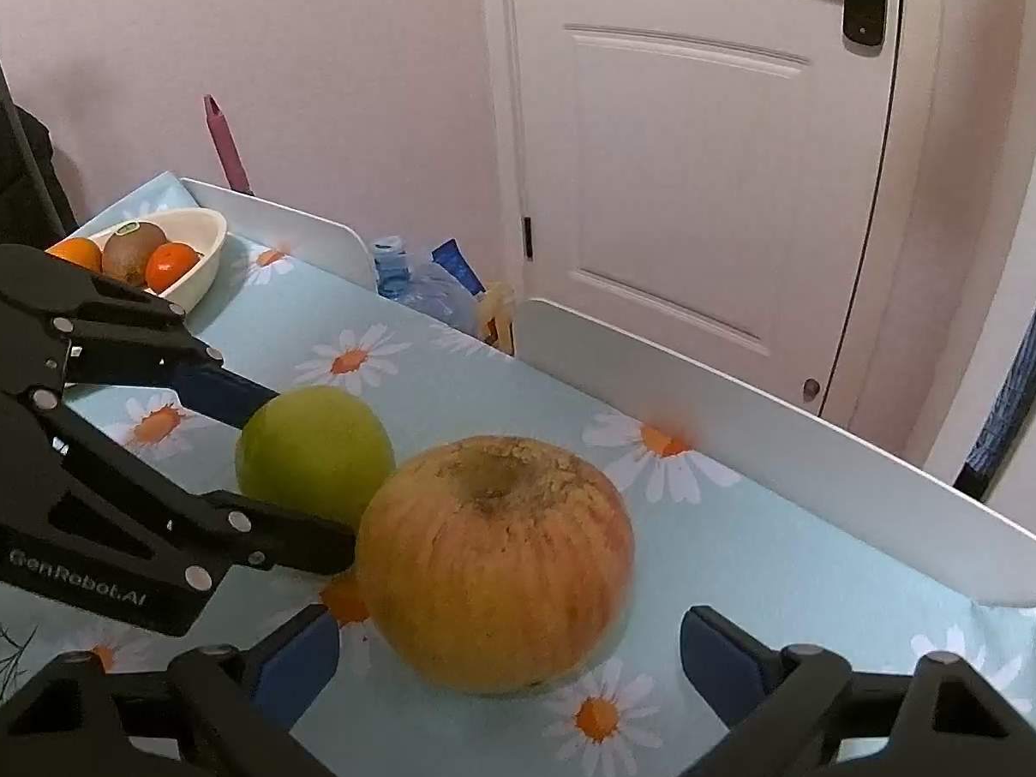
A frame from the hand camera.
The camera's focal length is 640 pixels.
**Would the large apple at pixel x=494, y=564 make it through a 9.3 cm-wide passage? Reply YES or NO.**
YES

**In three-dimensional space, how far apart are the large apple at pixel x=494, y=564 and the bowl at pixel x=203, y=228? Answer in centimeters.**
approximately 37.9 cm

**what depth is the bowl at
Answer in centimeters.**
approximately 39.5 cm

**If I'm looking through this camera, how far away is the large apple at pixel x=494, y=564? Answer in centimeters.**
approximately 14.1 cm

